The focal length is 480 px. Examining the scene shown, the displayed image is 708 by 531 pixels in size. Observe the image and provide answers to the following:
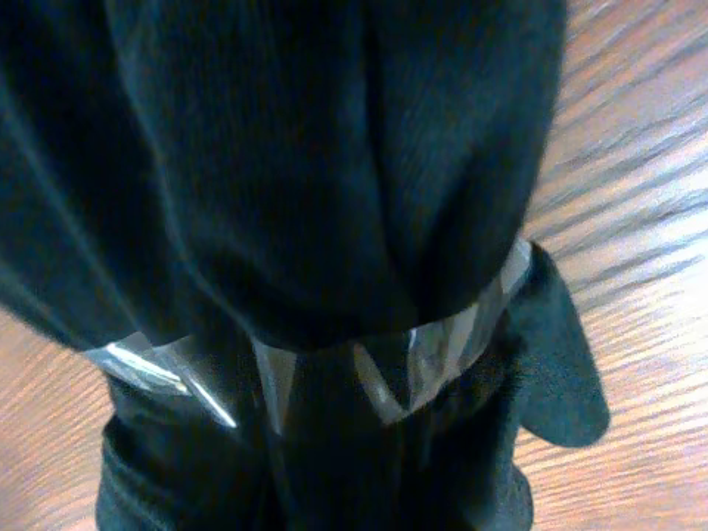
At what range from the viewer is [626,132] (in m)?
0.084

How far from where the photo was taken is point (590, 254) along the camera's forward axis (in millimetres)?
95

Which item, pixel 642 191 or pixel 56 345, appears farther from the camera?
pixel 56 345

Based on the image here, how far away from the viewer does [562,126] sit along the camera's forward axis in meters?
0.086

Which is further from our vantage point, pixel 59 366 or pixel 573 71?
pixel 59 366

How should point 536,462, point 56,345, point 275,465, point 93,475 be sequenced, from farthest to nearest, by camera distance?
point 93,475 → point 56,345 → point 536,462 → point 275,465

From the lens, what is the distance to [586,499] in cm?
12.0

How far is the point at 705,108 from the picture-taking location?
0.080 metres

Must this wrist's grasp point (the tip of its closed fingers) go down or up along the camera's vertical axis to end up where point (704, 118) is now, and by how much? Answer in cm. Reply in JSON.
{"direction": "up", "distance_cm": 5.8}

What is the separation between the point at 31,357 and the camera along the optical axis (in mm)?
157

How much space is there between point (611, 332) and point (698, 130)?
0.040m

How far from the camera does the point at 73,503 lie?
19.5 cm

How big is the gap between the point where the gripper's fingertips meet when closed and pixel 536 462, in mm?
60

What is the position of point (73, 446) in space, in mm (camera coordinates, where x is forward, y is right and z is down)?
(174, -109, 70)

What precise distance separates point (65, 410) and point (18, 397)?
0.024m

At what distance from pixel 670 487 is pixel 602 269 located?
0.184 ft

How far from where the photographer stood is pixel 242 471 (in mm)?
72

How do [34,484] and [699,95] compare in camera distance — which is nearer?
[699,95]

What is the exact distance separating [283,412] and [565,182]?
0.064 metres

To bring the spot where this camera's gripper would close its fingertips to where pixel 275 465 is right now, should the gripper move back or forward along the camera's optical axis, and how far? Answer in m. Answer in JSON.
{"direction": "back", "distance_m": 0.026}

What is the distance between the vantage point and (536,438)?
0.380 feet

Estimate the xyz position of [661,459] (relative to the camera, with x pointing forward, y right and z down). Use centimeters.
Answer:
(11.0, 6.6, 4.2)

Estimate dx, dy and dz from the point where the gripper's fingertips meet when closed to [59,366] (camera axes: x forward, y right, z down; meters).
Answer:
(0.060, -0.091, 0.000)

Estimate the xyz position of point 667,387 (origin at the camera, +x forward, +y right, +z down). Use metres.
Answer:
(0.102, 0.062, 0.024)

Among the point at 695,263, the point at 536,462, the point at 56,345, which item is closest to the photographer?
the point at 695,263
